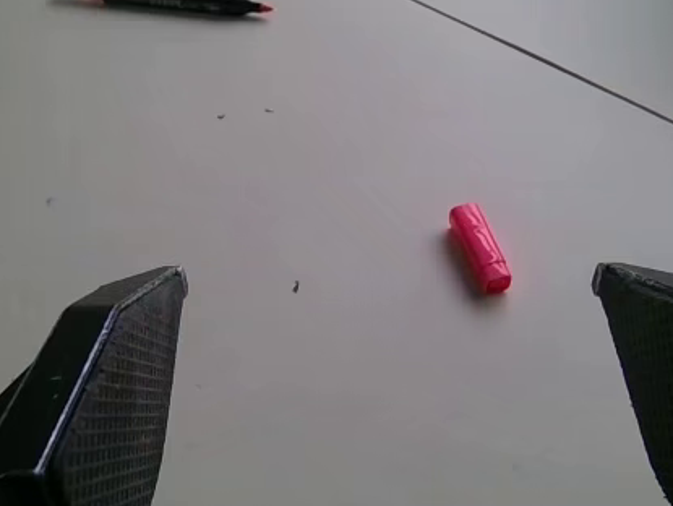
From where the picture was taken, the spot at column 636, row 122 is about 25.6 centimeters away.
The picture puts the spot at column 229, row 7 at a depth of 32.9 centimeters.
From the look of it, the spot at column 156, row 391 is 8.6 centimeters from the camera.
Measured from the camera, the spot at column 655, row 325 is 8.8 centimeters away.
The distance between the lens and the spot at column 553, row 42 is 29.1 centimeters.
